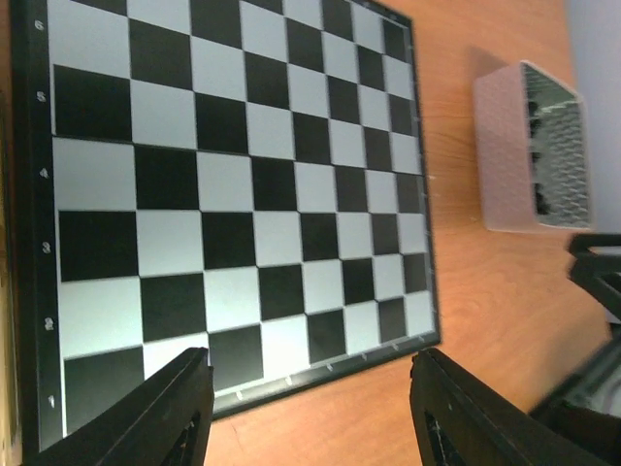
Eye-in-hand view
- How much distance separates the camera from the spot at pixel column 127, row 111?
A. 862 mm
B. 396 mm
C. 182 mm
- C. 182 mm
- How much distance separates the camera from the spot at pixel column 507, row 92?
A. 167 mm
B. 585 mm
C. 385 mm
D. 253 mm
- C. 385 mm
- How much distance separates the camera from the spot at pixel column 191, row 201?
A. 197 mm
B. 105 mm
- A. 197 mm
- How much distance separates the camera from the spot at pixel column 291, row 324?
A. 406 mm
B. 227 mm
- B. 227 mm
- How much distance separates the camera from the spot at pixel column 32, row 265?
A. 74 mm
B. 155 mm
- B. 155 mm
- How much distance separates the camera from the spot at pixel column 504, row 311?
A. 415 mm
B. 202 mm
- A. 415 mm
